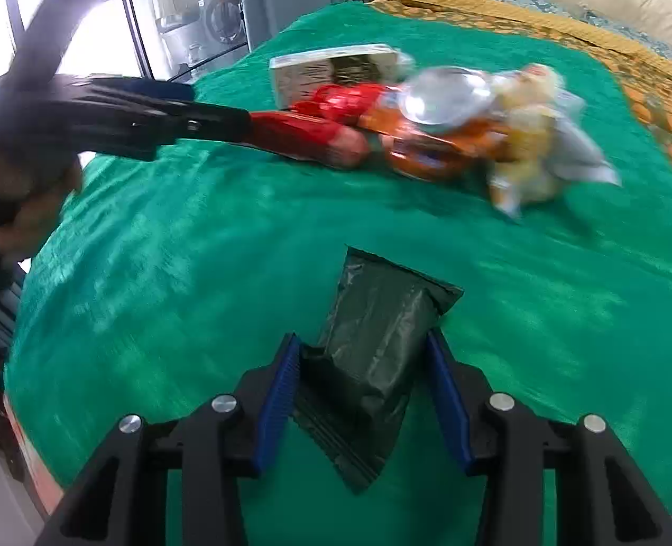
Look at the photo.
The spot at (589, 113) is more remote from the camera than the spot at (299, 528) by 17.2 cm.
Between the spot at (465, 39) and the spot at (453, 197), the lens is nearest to the spot at (453, 197).
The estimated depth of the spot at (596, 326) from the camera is 11.6 cm.
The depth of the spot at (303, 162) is 21.9 cm.
